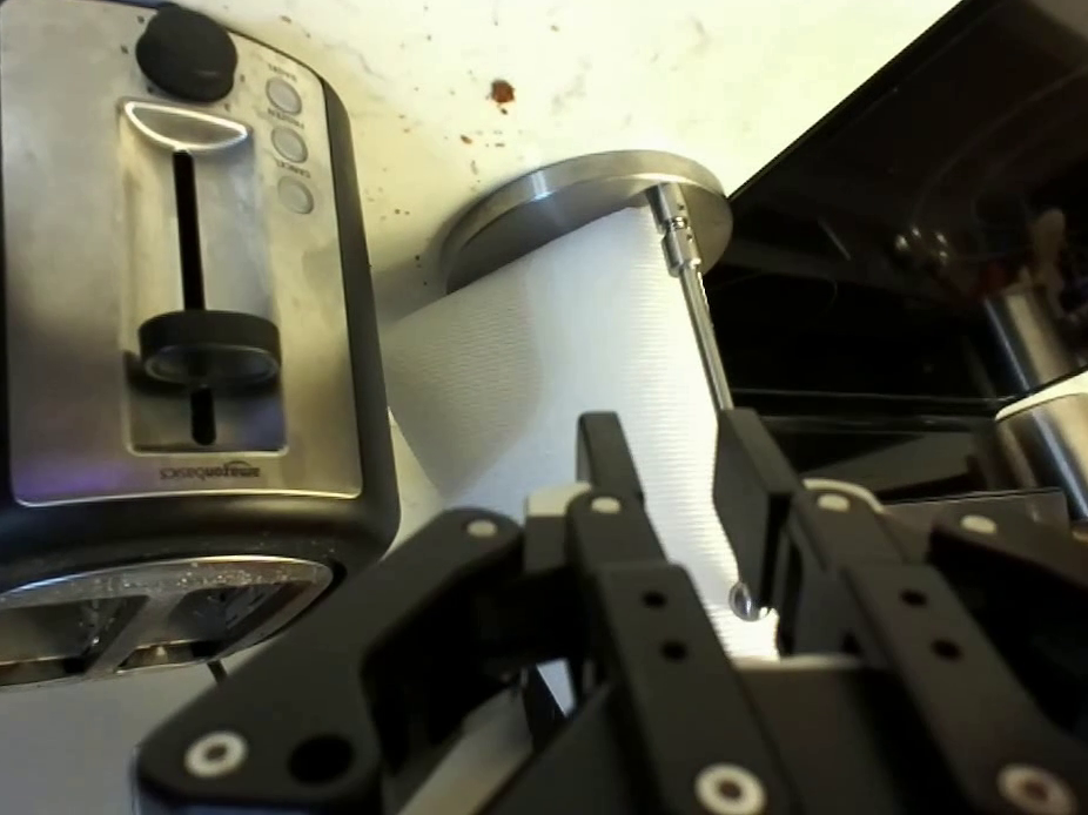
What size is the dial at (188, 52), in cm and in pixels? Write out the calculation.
Real span: about 2.7 cm
Edges: (174, 96), (201, 15)
Span in the image = sqrt((201 - 174)^2 + (96 - 15)^2) = 85 px
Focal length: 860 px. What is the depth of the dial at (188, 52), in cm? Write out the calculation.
Distance from the camera = focal length * real span / span in the image = 860 * 2.7 / 85 = 27.3 cm
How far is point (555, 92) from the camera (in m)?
0.374
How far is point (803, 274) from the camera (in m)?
0.932
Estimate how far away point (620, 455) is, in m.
0.150
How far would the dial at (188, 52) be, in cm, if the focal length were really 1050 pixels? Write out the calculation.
Distance from the camera = focal length * real span / span in the image = 1050 * 2.7 / 85 = 33.4 cm
